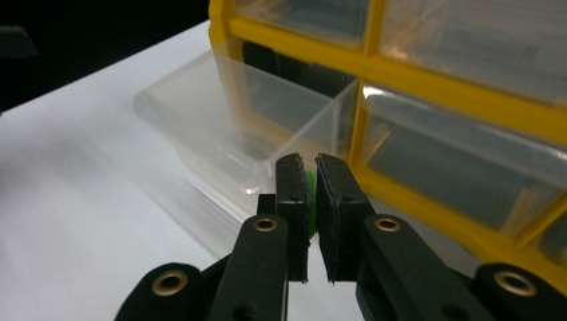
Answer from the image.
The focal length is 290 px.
(1) Which lies at the greater depth: pixel (265, 217) or pixel (504, 137)?
Solution: pixel (504, 137)
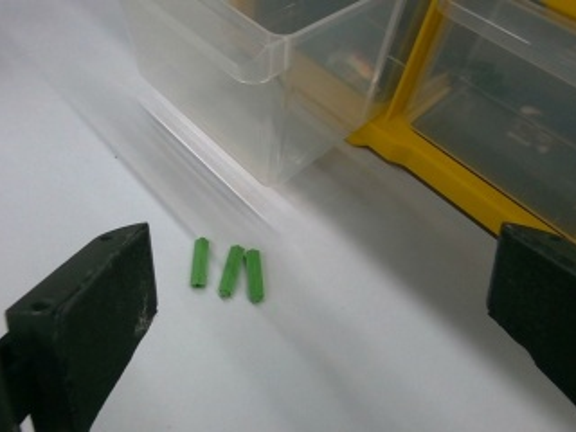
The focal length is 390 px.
(2) Which lies at the greater depth: pixel (366, 380) or pixel (332, 130)?
Solution: pixel (332, 130)
